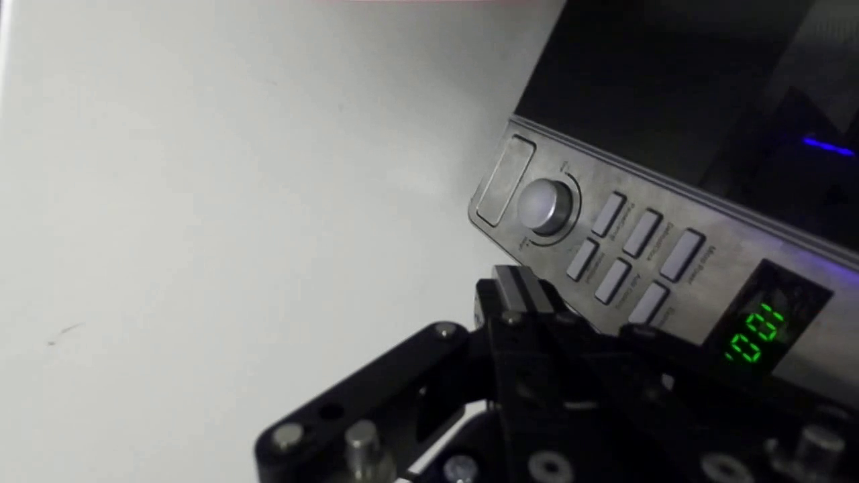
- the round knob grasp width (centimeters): 3.2
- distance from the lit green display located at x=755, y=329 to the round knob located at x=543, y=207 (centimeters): 11.5
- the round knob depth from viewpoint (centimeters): 25.9
